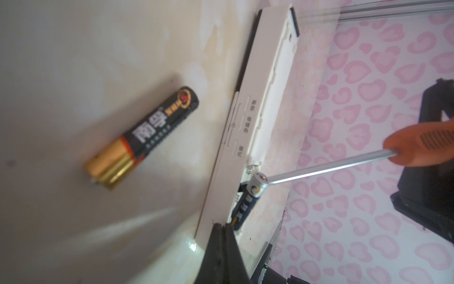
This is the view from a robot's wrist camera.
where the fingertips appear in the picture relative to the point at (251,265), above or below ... above
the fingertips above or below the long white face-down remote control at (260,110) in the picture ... below
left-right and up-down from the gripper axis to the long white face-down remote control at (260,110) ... 1.0 inches right; 2.4 inches up
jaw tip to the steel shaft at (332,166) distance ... 4.0 inches
